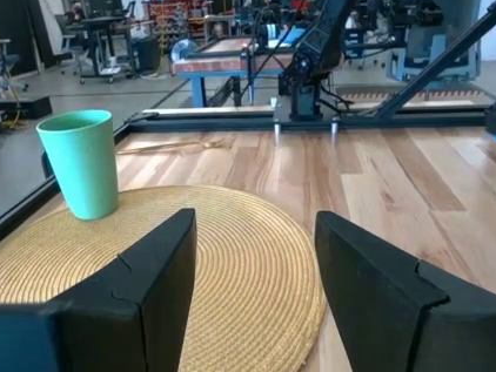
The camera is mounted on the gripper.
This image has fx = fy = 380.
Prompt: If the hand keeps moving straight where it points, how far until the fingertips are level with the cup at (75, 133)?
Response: 30.5 cm

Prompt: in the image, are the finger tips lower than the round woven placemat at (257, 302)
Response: No

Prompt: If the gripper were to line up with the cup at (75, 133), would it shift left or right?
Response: Left

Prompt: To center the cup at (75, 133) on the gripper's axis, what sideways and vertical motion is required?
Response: Left 17.8 cm, down 5.4 cm

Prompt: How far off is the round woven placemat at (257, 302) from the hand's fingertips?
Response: 23.6 cm

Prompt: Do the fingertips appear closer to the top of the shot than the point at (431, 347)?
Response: Yes

